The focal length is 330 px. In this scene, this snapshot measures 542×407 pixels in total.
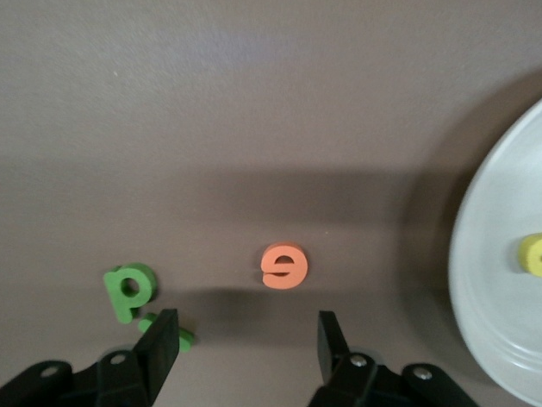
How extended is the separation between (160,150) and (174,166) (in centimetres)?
1.1

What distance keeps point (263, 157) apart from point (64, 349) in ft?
0.539

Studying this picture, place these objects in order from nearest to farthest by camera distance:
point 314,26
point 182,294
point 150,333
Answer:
point 150,333
point 314,26
point 182,294

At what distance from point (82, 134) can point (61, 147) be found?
1.3 cm

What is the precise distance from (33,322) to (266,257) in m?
0.143

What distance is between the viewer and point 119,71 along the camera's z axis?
0.536 feet

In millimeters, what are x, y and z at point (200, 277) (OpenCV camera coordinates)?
(-40, 42, 188)

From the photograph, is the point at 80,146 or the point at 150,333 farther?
the point at 80,146

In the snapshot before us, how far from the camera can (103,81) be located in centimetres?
16.4

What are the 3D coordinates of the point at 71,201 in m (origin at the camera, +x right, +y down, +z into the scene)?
(-0.107, -0.001, 0.177)

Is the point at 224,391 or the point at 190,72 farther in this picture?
the point at 224,391

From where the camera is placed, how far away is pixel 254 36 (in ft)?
0.530

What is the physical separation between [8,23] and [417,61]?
198mm

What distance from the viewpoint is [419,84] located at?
0.168 m

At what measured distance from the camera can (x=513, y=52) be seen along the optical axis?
16.6 cm

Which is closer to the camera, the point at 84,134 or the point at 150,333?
the point at 150,333

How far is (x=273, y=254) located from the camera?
7.06 inches

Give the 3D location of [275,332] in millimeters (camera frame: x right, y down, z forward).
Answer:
(3, 76, 197)

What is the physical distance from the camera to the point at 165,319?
0.468 feet

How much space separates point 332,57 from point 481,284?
14.9cm

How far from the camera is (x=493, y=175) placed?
171mm

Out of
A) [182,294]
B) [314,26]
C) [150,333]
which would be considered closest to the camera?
[150,333]

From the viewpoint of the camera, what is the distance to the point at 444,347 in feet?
0.662
